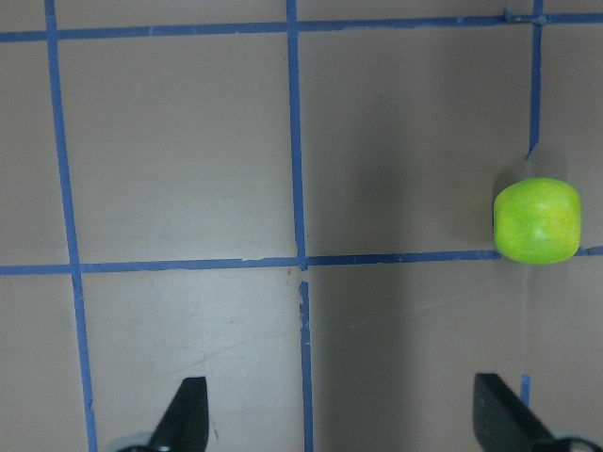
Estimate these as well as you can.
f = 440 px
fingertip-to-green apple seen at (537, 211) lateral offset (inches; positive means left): -7.7
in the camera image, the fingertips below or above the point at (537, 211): below
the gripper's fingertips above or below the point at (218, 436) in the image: above
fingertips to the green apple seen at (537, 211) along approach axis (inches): 9.4
